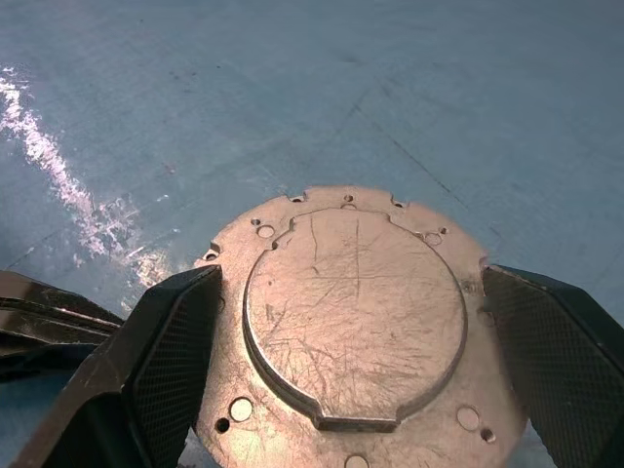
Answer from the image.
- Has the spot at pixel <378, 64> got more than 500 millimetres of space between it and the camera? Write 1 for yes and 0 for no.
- 0
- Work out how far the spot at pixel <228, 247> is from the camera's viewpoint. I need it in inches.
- 4.3 inches.
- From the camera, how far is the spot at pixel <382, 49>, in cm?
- 27.4 centimetres.
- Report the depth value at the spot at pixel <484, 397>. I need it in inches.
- 3.2 inches.
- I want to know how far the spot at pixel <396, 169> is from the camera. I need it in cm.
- 20.1 centimetres.
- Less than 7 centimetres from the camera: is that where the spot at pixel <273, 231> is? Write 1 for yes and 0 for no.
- 0
